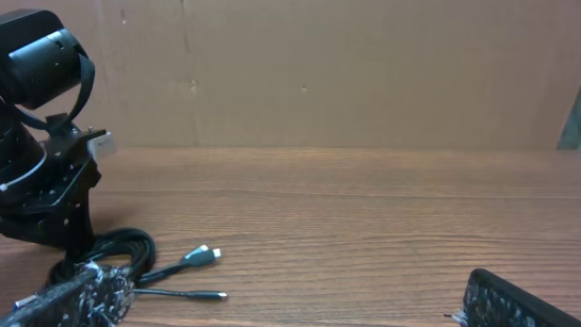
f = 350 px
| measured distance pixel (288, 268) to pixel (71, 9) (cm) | 53.1 |
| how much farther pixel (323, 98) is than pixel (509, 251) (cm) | 22.4 |
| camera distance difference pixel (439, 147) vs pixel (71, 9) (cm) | 8.7 |
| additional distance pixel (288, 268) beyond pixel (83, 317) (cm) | 28.5 |
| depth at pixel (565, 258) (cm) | 36.9 |
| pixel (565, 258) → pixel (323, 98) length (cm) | 40.2 |
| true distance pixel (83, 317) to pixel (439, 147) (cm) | 65.0 |
